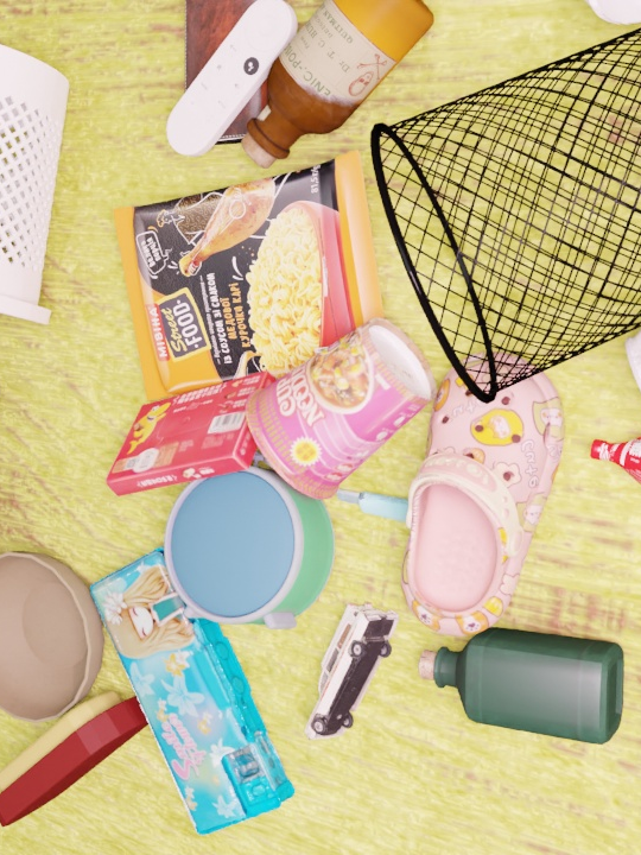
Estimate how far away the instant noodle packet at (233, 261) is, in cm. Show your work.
Opposite edges: (129, 302), (374, 251)
Physical span ≈ 19.4 cm
Span in the image = √((374 - 129)² + (302 - 251)²) = 250 px
Focal length ≈ 1090 px
Depth = focal length × physical span / span in the image = 1090 × 19.4 / 250 = 84.6 cm
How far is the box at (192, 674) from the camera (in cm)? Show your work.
Opposite edges: (137, 558), (252, 818)
Physical span ≈ 23.5 cm
Span in the image = √((252 - 137)² + (818 - 558)²) = 284 px
Depth = focal length × physical span / span in the image = 1090 × 23.5 / 284 = 90.2 cm
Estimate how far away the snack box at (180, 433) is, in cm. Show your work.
Opposite edges: (110, 488), (273, 377)
Physical span ≈ 15.5 cm
Span in the image = √((273 - 110)² + (488 - 377)²) = 197 px
Depth = focal length × physical span / span in the image = 1090 × 15.5 / 197 = 85.8 cm
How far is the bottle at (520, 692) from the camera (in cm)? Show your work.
Opposite edges: (418, 669), (622, 695)
Physical span ≈ 14.0 cm
Span in the image = √((622 - 418)² + (695 - 669)²) = 206 px
Depth = focal length × physical span / span in the image = 1090 × 14.0 / 206 = 74.1 cm
